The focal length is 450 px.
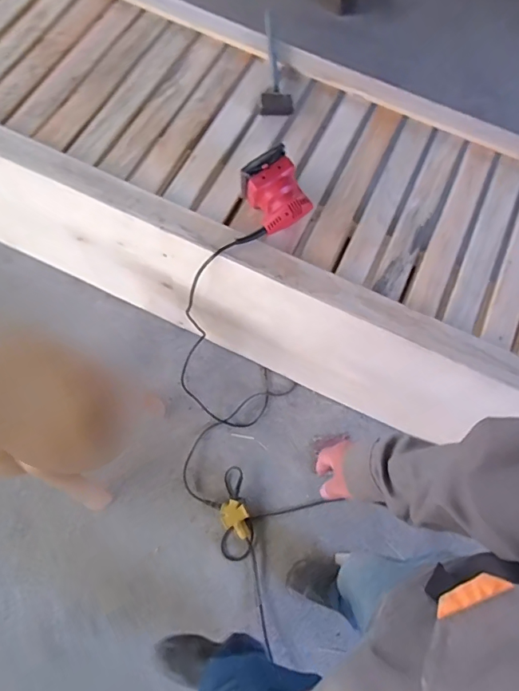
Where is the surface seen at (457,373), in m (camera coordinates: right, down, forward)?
(0.388, 0.056, 0.882)

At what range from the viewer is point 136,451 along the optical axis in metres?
1.302

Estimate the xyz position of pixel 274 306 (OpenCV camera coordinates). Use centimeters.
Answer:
(3.2, -8.7, 98.9)

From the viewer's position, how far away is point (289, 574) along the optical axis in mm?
1229

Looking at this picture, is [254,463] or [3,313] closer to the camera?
[254,463]

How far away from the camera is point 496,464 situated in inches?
15.26

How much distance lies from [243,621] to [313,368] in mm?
697

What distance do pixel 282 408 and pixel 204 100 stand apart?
33.46 inches

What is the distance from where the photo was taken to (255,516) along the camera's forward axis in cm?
124.7

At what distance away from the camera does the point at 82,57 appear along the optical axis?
108.4cm

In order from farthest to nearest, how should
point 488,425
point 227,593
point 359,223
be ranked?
point 227,593, point 359,223, point 488,425

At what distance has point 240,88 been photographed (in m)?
1.055

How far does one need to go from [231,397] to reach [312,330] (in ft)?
1.559

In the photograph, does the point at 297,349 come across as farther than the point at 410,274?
Yes

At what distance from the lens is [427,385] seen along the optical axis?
0.984m

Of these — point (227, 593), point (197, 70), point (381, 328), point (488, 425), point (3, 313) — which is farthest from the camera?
point (3, 313)

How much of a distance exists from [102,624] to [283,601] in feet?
1.566

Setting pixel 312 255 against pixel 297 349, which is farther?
pixel 297 349

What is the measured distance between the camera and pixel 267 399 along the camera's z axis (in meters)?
1.376

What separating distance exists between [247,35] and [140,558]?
1.388m

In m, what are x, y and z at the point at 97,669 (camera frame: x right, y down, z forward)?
(-0.416, 0.829, 1.151)

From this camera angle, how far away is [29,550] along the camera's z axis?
121.7 cm

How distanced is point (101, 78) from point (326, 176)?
1.902 feet
